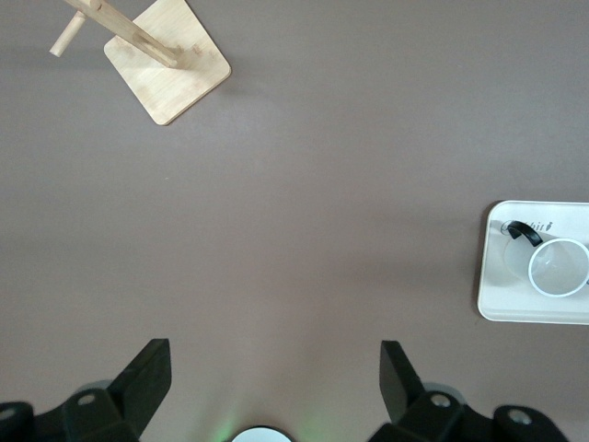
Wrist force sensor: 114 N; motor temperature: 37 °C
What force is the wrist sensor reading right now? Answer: 114 N
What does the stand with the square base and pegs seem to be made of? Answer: Light-coloured wood
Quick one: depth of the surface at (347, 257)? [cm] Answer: 64.6
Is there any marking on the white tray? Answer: Yes, there is some small dark lettering near its upper edge, partly hidden by the cup.
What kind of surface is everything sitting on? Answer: A plain, smooth grey-brown surface
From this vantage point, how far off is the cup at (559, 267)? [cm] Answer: 61.5
